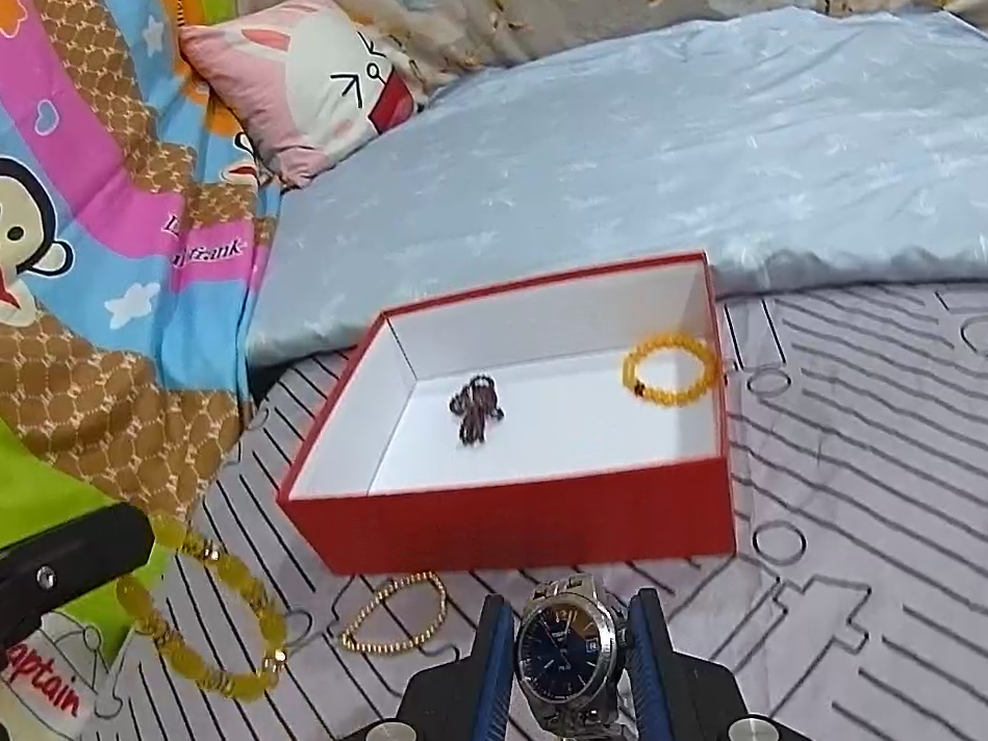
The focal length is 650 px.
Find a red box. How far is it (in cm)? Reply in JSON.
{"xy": [450, 510], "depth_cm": 29.5}
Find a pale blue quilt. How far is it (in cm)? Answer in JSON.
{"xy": [803, 148], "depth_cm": 54.4}
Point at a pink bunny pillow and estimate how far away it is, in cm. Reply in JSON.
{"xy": [310, 87], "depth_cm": 83.8}
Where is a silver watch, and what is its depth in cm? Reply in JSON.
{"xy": [571, 637], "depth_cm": 10.8}
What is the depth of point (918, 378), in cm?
34.5
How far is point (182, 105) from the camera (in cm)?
72.2
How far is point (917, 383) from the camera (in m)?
0.342
